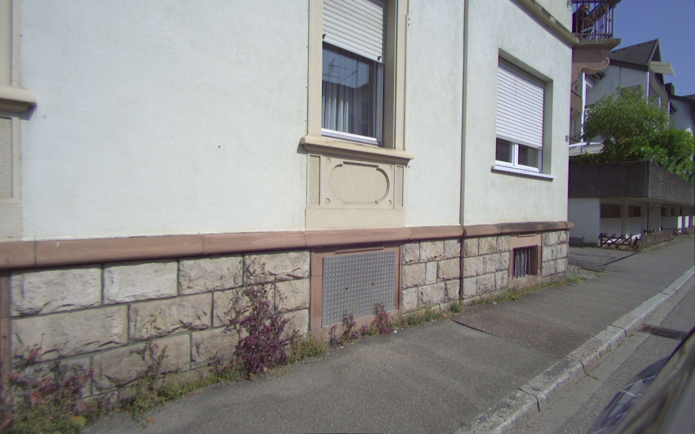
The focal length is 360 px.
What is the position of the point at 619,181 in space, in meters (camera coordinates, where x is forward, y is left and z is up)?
(13.68, -10.54, 1.14)

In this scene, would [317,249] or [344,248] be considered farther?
[344,248]

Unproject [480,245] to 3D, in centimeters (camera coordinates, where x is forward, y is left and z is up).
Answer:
(507, -194, -45)

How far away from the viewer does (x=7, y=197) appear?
204 centimetres

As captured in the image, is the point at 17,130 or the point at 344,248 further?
the point at 344,248

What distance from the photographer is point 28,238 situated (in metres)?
2.09

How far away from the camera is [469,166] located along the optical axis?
16.3 feet

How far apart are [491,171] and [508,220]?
88 centimetres

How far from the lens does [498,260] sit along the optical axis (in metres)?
5.40

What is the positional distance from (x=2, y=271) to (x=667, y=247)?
19.3 meters

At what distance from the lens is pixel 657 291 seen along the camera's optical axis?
266 inches

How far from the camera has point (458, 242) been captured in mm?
4786

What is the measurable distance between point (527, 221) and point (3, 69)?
21.0 ft

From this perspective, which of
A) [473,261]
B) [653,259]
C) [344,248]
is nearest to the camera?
[344,248]

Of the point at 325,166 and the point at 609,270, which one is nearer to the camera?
the point at 325,166

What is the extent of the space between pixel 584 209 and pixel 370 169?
566 inches

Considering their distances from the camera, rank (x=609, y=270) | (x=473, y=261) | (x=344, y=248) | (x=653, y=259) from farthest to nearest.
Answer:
(x=653, y=259), (x=609, y=270), (x=473, y=261), (x=344, y=248)

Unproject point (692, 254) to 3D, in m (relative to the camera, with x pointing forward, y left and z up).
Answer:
(12.61, -12.26, -1.42)

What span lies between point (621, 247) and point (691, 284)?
680 cm

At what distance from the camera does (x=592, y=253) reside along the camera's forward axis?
12.1m

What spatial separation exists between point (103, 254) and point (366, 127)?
3.19 m

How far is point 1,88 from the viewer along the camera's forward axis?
196 cm

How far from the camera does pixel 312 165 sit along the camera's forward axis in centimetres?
338
